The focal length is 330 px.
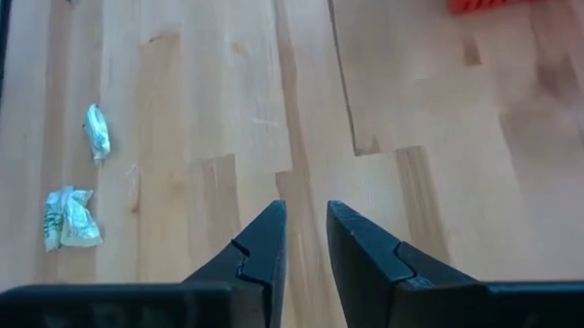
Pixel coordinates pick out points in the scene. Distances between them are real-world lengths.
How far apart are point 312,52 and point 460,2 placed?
0.099 metres

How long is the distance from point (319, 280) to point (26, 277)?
10.40 inches

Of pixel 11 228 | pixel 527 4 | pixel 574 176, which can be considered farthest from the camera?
pixel 11 228

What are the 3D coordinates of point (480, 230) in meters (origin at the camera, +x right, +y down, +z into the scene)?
(0.107, 0.038, 0.190)

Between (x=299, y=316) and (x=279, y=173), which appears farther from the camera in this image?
(x=279, y=173)

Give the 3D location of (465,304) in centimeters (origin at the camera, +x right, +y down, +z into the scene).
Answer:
(2.2, 1.8, 4.3)

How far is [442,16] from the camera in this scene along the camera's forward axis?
22.2 cm

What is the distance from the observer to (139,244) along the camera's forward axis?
256 mm

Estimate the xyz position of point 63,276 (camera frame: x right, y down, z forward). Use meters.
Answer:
(-0.194, 0.096, 0.271)

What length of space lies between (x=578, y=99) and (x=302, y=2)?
0.623ft

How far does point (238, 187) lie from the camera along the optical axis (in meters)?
0.241

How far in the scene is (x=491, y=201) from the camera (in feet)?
0.629

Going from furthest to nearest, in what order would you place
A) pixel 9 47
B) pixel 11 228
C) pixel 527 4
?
1. pixel 9 47
2. pixel 11 228
3. pixel 527 4

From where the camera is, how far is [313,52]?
24.5cm

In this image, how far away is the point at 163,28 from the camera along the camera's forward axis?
0.294 m

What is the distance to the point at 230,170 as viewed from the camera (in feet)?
0.805

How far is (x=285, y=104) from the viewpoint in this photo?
24.3 cm

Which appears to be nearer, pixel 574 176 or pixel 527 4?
pixel 574 176

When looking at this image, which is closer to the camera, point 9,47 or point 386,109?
point 386,109

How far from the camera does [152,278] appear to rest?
0.246 meters

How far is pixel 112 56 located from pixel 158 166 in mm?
130
